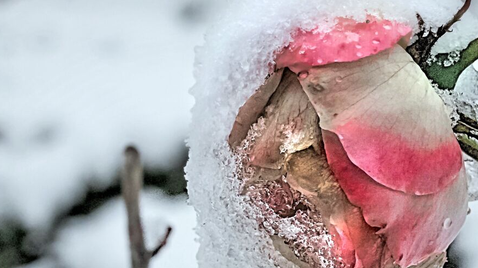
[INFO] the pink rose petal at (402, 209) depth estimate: 14 cm
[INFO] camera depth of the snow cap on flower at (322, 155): 14 cm
